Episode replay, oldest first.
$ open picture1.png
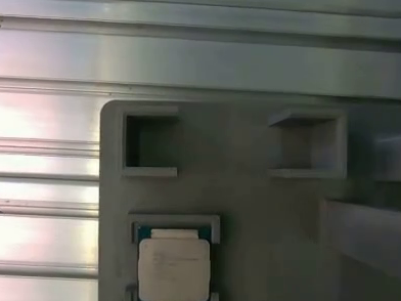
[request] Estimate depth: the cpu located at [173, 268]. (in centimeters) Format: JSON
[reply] {"result_cm": 23.9}
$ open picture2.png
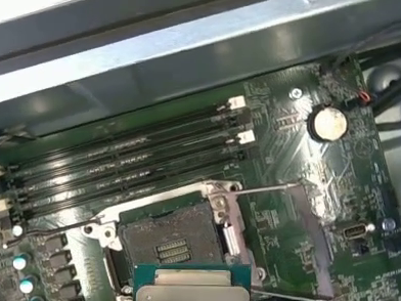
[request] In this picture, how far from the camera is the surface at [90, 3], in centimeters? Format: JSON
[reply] {"result_cm": 10.0}
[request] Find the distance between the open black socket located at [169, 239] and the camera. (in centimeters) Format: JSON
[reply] {"result_cm": 24.8}
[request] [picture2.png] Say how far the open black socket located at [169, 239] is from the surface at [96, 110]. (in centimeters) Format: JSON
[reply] {"result_cm": 8.9}
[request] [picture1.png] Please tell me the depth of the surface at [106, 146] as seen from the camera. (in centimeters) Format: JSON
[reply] {"result_cm": 25.2}
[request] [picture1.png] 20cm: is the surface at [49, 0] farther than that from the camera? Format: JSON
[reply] {"result": true}
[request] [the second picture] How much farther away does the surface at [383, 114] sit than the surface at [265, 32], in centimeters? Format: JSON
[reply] {"result_cm": 16.8}
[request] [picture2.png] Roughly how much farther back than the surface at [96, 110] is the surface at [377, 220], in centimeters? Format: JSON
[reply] {"result_cm": 3.7}
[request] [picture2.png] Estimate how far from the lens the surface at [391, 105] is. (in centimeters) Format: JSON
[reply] {"result_cm": 27.5}
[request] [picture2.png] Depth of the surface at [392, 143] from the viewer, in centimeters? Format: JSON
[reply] {"result_cm": 28.0}
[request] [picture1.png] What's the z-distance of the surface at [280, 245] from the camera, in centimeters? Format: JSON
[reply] {"result_cm": 26.1}
